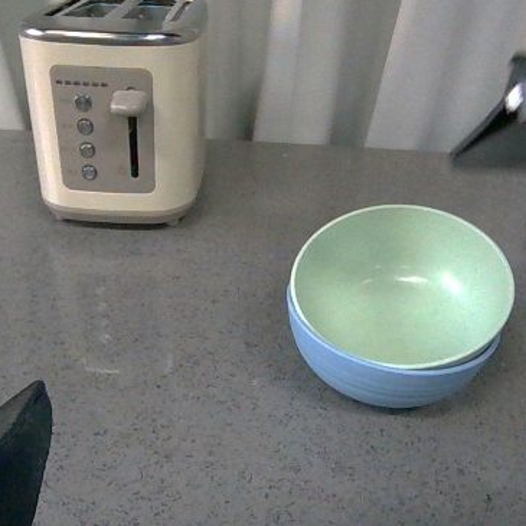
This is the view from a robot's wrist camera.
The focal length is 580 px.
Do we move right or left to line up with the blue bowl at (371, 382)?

I'd say right.

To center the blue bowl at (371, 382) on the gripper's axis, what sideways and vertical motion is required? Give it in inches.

The alignment correction needed for the blue bowl at (371, 382) in the gripper frame is 2.8 inches to the right and 5.7 inches down.

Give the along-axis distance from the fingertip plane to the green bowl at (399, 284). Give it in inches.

11.1 inches from the fingertips.

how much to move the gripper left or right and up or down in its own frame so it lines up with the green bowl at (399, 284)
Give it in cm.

To center the green bowl at (399, 284) on the tool axis, the gripper moves 11.3 centimetres to the right and 14.0 centimetres down.

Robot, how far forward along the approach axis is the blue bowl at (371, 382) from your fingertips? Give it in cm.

Something like 18.0 centimetres.

